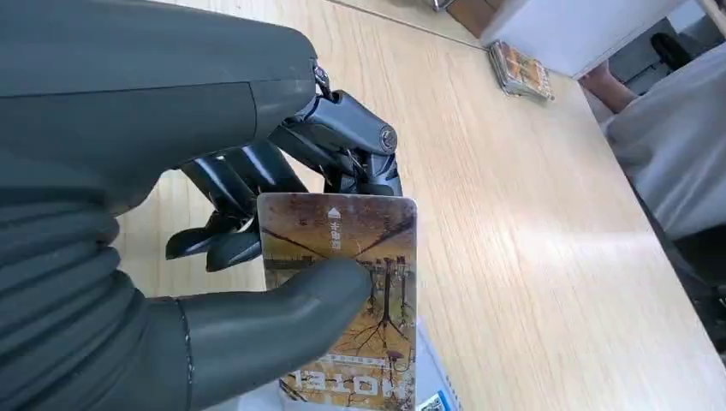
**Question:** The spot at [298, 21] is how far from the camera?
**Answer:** About 32.0 cm.

